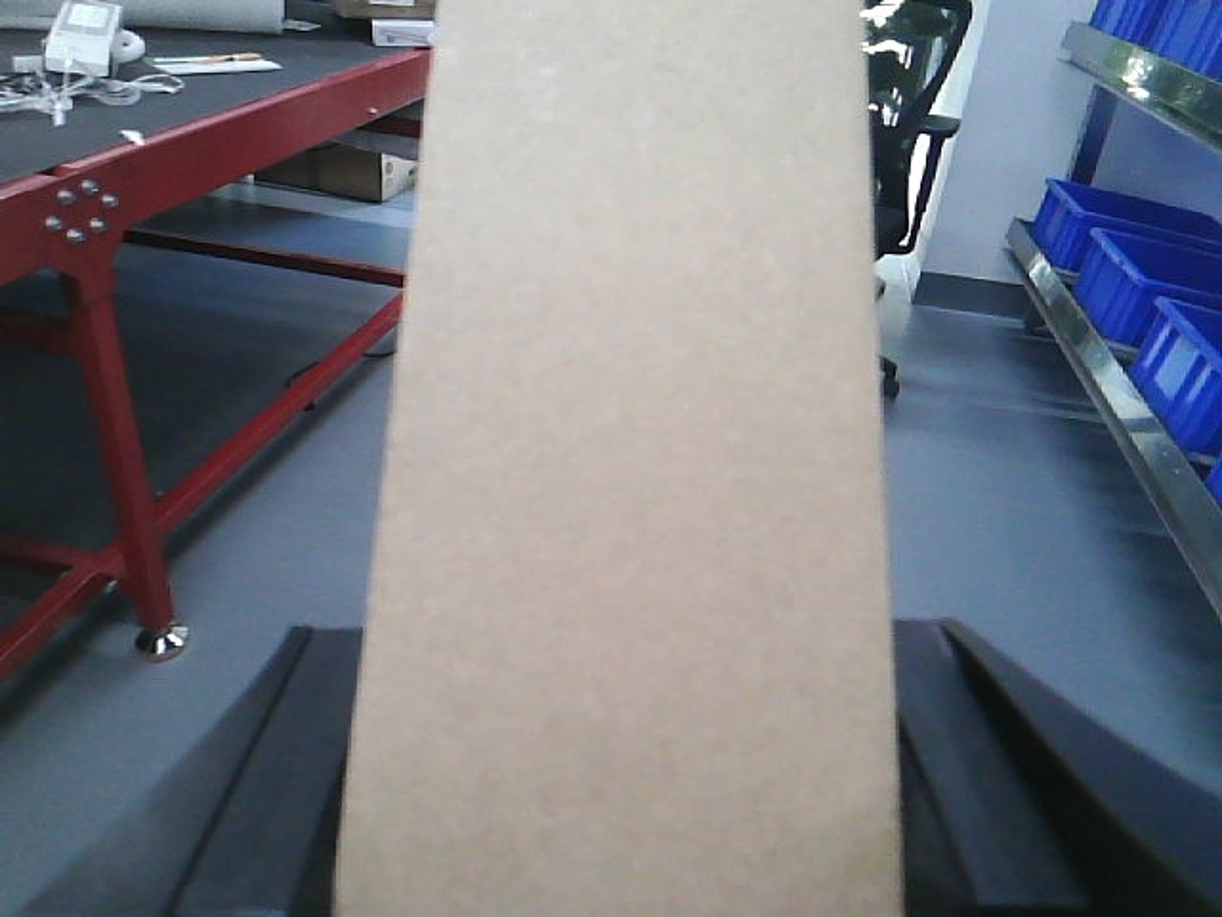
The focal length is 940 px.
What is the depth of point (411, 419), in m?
0.082
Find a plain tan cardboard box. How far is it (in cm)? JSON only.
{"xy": [625, 707], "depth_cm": 7.7}
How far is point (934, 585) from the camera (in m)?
1.878
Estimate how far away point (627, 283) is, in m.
0.085
